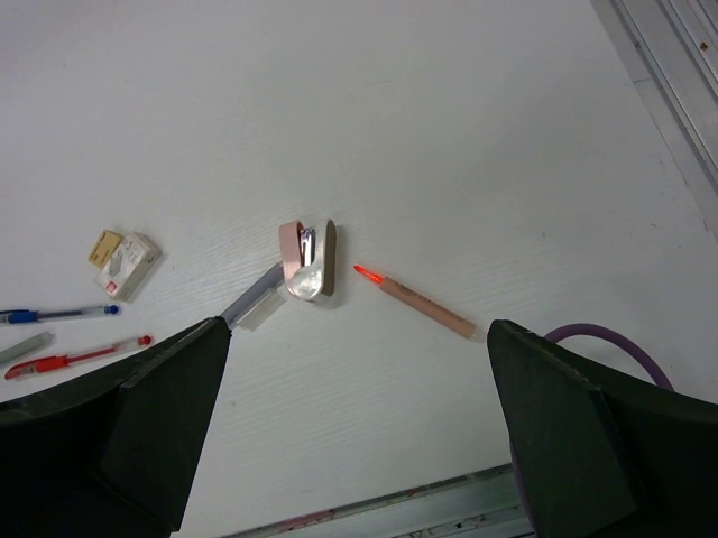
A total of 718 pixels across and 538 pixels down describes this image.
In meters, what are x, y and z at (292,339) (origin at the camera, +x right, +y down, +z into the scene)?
(-0.049, 0.056, 0.347)

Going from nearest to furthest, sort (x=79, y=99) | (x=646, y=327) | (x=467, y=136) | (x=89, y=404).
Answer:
(x=89, y=404), (x=646, y=327), (x=467, y=136), (x=79, y=99)

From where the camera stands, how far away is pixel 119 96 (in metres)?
0.43

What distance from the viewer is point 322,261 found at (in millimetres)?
326

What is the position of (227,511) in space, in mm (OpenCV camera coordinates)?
(-98, 187, 335)

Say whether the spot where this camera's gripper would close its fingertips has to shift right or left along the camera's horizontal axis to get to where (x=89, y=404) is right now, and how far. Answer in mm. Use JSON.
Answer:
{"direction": "left", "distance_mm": 47}

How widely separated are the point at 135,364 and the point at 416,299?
0.24 metres

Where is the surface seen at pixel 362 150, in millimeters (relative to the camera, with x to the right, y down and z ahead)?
(6, -96, 362)

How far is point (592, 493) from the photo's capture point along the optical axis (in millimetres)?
82

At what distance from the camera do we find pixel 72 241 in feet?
1.36

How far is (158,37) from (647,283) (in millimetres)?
482

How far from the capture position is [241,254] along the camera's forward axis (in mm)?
371

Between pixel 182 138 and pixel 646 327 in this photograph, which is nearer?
pixel 646 327

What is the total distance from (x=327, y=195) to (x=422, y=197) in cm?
7.8

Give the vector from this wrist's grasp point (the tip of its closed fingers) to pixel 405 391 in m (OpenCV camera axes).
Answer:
(0.036, 0.069, 0.171)

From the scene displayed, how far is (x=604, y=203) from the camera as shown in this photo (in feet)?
1.02

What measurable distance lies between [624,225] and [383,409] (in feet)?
0.70

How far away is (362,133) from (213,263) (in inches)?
6.55

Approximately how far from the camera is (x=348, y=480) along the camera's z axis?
318 mm

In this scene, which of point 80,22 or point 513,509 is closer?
point 513,509

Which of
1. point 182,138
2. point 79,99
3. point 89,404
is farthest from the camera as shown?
point 79,99

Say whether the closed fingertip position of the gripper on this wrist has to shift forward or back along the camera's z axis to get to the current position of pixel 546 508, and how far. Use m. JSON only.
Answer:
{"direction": "back", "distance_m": 0.047}

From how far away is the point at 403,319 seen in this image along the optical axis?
1.082 feet

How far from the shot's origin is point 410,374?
0.32m

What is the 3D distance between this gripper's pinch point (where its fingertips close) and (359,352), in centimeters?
18.9

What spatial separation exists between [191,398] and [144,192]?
1.116ft

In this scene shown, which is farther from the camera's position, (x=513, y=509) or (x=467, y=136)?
(x=467, y=136)
